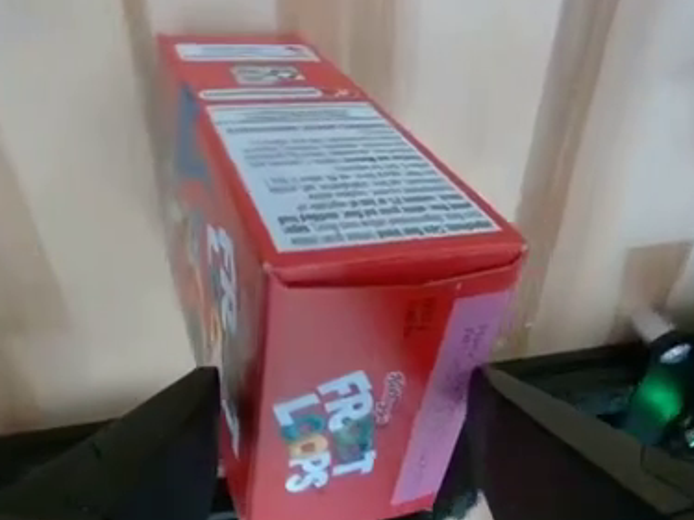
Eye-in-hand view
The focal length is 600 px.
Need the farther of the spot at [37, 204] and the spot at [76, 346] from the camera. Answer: spot at [76, 346]
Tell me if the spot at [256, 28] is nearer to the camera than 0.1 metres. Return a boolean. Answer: false
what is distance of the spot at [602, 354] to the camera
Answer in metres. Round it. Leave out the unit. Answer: 0.30
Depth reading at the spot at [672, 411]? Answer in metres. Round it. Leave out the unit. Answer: 0.30
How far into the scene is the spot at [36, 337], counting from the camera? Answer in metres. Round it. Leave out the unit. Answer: 0.23
